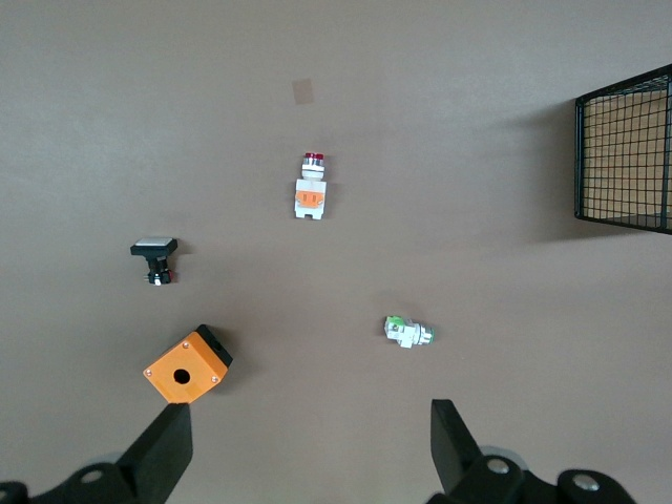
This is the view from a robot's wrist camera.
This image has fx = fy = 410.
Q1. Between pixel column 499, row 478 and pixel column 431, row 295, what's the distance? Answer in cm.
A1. 47.8 cm

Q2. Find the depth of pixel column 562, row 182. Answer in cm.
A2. 53.9 cm

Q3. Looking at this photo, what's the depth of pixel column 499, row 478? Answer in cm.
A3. 9.9 cm

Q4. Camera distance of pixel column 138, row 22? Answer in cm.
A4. 50.3 cm

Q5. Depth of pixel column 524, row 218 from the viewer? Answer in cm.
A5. 54.8 cm

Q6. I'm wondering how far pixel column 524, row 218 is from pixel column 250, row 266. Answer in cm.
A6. 37.9 cm

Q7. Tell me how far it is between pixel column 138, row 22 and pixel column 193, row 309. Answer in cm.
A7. 37.6 cm

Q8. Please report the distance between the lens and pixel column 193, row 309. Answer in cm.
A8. 57.5 cm

